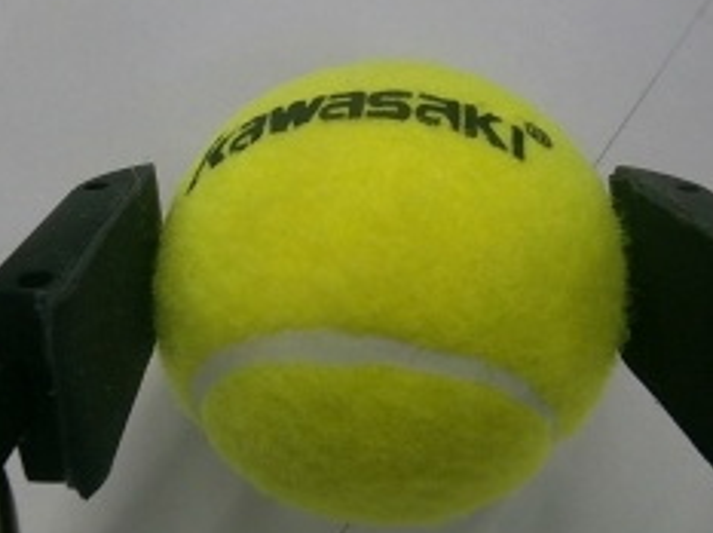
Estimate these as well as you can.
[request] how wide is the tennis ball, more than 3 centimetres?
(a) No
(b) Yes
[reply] b
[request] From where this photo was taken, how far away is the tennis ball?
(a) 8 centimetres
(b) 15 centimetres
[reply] a
